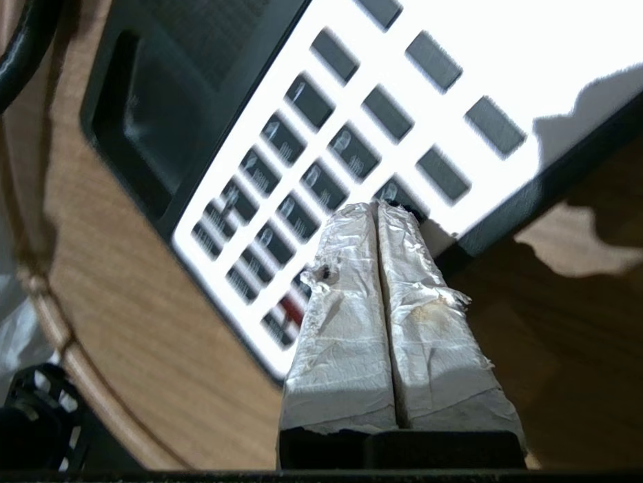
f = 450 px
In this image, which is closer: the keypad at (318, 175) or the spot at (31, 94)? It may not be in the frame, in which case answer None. the keypad at (318, 175)
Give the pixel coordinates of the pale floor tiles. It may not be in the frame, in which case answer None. None
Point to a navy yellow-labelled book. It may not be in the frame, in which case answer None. None
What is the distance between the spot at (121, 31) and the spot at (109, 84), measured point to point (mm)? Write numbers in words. twenty-three millimetres
